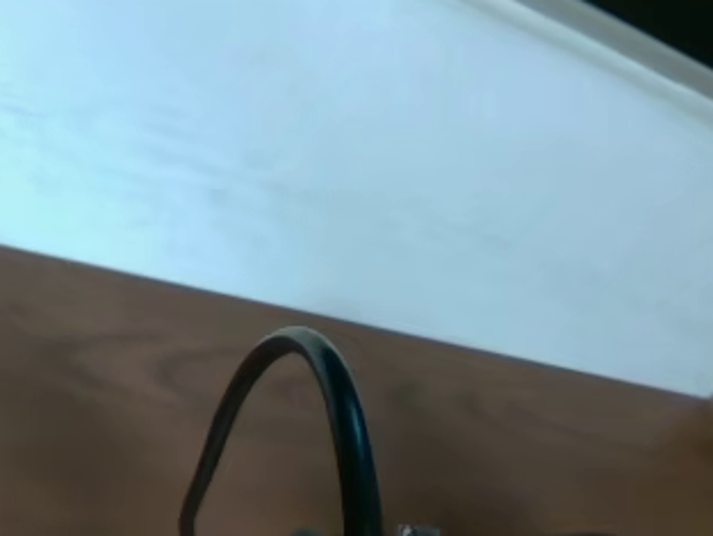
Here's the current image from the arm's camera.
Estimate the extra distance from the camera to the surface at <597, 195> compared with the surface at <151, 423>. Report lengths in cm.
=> 12.3 centimetres
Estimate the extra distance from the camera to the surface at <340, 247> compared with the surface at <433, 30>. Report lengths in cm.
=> 14.2 centimetres
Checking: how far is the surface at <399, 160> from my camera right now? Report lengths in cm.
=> 65.1 centimetres
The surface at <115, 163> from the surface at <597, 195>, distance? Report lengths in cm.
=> 44.4 centimetres
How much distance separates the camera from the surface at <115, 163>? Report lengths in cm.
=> 60.3 centimetres
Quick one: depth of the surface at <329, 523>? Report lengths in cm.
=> 61.0 centimetres
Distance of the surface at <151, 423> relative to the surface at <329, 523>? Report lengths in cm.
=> 16.9 centimetres
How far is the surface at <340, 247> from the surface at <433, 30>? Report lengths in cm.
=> 22.6 centimetres
